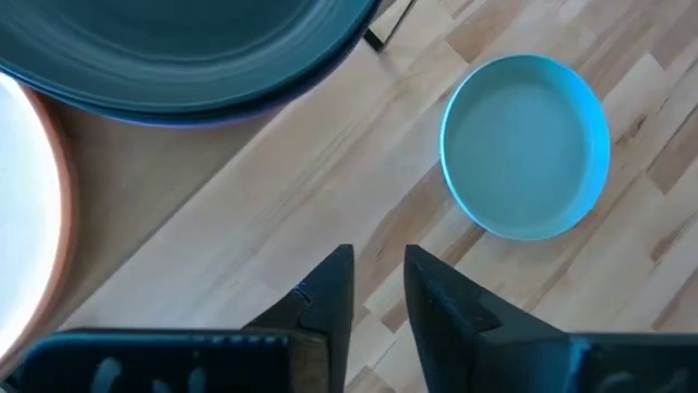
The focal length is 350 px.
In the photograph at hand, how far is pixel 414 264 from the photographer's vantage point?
9.1 cm

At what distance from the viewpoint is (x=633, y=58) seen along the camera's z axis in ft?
1.292

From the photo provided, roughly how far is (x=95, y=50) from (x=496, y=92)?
0.343 m

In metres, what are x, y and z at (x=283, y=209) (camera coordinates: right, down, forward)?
(-0.064, 0.009, 0.332)

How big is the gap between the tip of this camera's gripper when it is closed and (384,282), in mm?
248

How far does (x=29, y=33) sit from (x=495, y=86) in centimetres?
35.9

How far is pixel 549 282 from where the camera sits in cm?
37.7

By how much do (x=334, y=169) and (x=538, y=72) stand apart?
23.6cm

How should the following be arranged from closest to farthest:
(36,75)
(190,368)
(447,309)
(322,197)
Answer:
(190,368), (447,309), (36,75), (322,197)

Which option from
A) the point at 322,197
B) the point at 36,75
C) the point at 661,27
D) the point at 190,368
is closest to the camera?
the point at 190,368

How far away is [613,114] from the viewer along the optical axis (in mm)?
390

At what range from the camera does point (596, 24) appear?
1.266 feet

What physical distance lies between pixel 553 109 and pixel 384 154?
0.193 metres

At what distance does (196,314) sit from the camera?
32.0 cm

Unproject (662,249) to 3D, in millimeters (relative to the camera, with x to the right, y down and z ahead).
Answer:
(357, 57, 401)

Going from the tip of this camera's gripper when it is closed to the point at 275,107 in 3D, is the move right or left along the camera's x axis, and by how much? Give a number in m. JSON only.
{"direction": "left", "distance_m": 0.044}

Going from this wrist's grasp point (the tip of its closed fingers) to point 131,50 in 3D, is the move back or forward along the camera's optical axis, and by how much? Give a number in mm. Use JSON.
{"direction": "forward", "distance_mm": 34}

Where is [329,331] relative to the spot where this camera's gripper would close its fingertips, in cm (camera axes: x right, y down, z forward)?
(-1.4, 0.3, -5.1)

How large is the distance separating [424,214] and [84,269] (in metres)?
0.275

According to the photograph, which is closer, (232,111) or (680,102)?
(232,111)

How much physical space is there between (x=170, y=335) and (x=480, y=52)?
39.8cm

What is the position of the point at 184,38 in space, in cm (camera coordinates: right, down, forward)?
(-7.1, -6.9, 15.0)

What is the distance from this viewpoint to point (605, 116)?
1.275ft

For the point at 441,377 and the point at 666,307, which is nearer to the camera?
the point at 441,377

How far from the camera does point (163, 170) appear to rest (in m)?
0.178

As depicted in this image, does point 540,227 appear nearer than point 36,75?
No

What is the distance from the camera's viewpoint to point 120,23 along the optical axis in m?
0.145
